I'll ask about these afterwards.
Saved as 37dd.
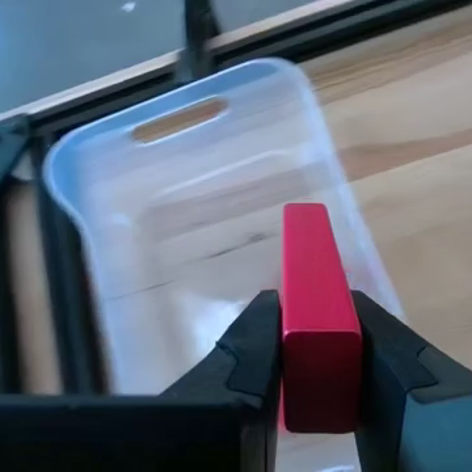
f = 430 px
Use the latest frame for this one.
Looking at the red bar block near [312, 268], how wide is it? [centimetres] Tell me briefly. About 1.5 centimeters across.
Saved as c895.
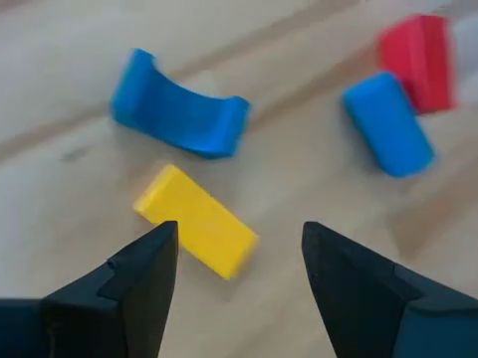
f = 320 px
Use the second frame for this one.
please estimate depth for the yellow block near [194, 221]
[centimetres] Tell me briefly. Roughly 16.7 centimeters.
